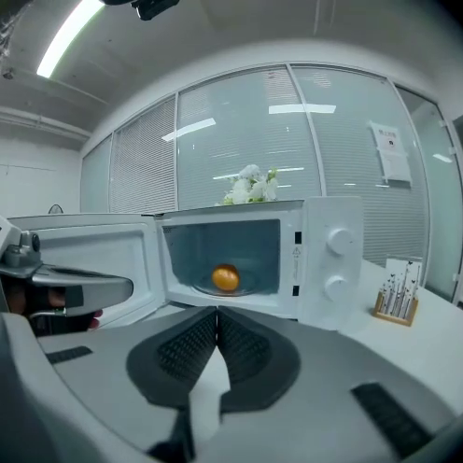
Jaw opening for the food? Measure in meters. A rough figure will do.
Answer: Close to 0.07 metres.
